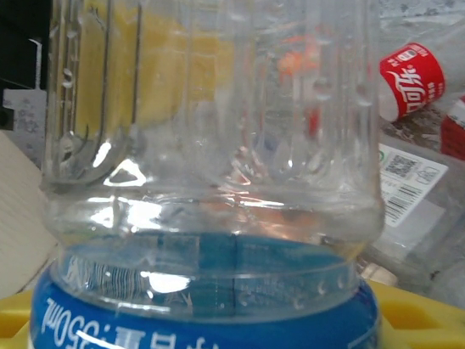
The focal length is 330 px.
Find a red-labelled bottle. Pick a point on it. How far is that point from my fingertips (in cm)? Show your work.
Where the fingertips would meet: pixel (198, 288), depth ≈ 9.3 cm
Red-labelled bottle: pixel (410, 77), depth ≈ 29.9 cm
Forward = object depth − fingertip depth = 29.9 − 9.3 = 20.6 cm
Right of the fingertips ≈ 19.5 cm
Down from the fingertips ≈ -11.3 cm
Total distance = √(forward² + right² + down²) = √(20.6² + 19.5² + (-11.3)²) = 30.5 cm
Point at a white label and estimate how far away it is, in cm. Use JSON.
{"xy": [400, 180], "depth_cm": 24.0}
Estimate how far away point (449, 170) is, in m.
0.226
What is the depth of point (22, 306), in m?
0.071
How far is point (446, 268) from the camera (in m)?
0.234
